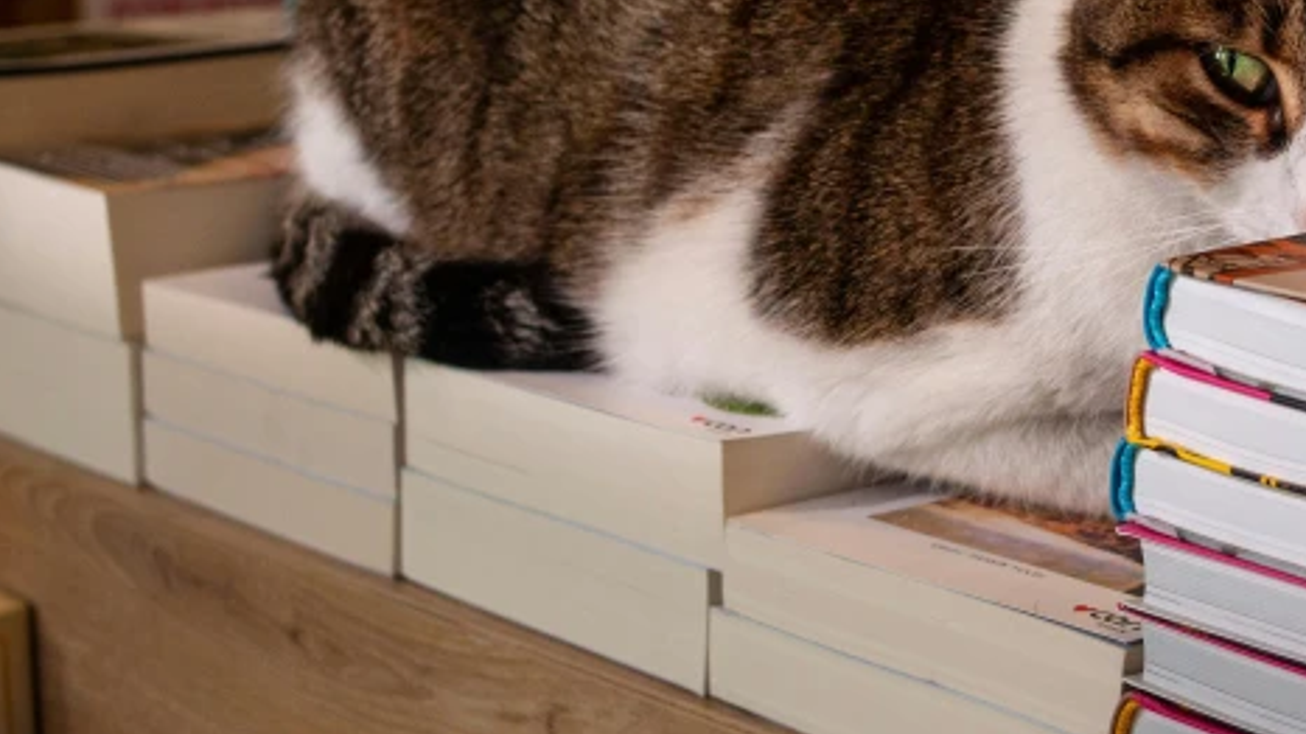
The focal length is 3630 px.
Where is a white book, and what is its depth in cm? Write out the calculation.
Pixel: (617, 452)
Endpoints: (410, 413), (847, 486)
Size in the image = sqrt((847 - 410)^2 + (486 - 413)^2) = 443 px
True size: about 12.6 cm
Depth = focal length * true size / size in the image = 3630 * 12.6 / 443 = 103.2 cm
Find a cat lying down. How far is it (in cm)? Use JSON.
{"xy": [917, 40], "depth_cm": 108.9}
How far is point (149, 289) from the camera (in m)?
1.184
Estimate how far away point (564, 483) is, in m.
1.046
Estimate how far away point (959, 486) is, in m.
1.041
